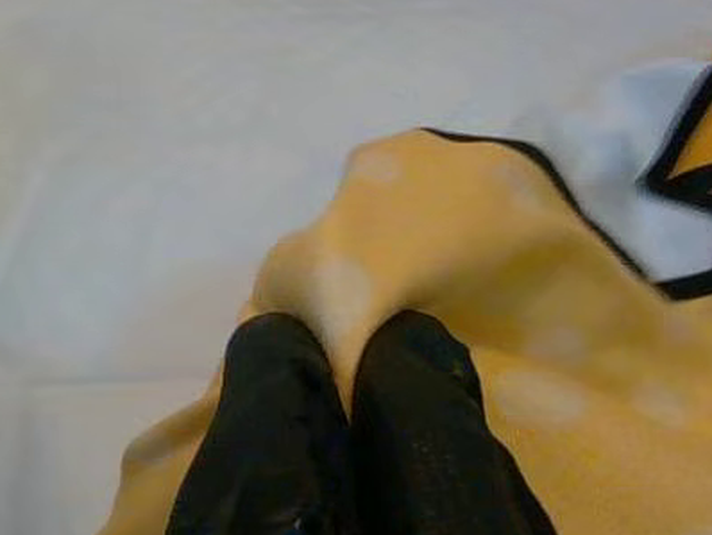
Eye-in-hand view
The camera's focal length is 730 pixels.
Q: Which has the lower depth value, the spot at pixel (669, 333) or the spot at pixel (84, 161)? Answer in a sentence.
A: Between the spot at pixel (84, 161) and the spot at pixel (669, 333), the nearer to the camera turns out to be the spot at pixel (669, 333).
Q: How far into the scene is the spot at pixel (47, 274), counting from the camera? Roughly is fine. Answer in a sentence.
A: The estimated depth of the spot at pixel (47, 274) from the camera is 26 centimetres.
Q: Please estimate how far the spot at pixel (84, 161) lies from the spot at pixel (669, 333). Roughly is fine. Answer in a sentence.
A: The real-world distance between the spot at pixel (84, 161) and the spot at pixel (669, 333) is approximately 23 centimetres.
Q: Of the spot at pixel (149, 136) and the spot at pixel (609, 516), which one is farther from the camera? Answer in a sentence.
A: Ranking the spot at pixel (609, 516) and the spot at pixel (149, 136) by depth, the farther comes out as the spot at pixel (149, 136).
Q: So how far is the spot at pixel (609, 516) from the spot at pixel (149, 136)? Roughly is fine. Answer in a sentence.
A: distance from the spot at pixel (609, 516) to the spot at pixel (149, 136) is roughly 25 centimetres
